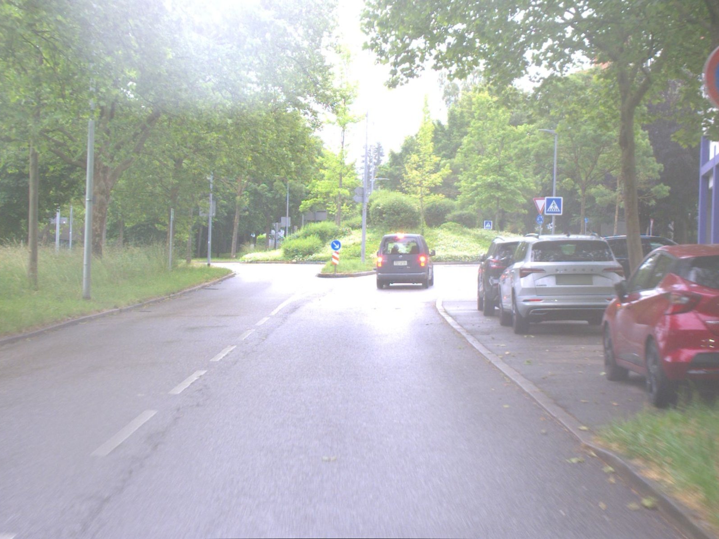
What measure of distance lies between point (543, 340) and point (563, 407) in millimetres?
9064

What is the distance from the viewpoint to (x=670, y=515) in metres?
8.35

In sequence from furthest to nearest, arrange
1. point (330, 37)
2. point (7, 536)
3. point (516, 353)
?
1. point (330, 37)
2. point (516, 353)
3. point (7, 536)

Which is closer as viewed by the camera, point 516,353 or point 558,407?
point 558,407

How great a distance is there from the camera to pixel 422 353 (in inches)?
806

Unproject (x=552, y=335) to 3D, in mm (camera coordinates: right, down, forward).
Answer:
(2991, 1015, 23915)

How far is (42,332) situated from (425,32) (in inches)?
331

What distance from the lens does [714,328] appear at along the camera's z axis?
13.2 meters

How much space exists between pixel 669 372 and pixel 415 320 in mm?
15479

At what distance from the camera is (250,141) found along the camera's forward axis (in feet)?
178

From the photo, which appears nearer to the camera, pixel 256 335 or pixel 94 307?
pixel 256 335

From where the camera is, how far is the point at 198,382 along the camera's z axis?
16.8m

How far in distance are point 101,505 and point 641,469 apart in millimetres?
3330

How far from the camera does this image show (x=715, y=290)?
43.5ft

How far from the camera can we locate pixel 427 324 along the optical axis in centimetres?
2724

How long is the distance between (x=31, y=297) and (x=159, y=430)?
18.7 meters

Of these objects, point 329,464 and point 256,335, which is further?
point 256,335

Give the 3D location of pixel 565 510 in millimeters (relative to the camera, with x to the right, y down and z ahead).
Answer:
(1164, 1352, 8704)

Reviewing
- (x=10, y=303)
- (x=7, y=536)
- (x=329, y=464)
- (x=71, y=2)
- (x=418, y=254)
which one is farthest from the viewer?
(x=418, y=254)

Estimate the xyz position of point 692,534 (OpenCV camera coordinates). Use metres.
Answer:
(1.73, 1.37, 8.03)

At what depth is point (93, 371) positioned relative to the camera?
17.8 meters

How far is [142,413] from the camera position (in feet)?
44.4

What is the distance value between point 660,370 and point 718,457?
4.98 meters
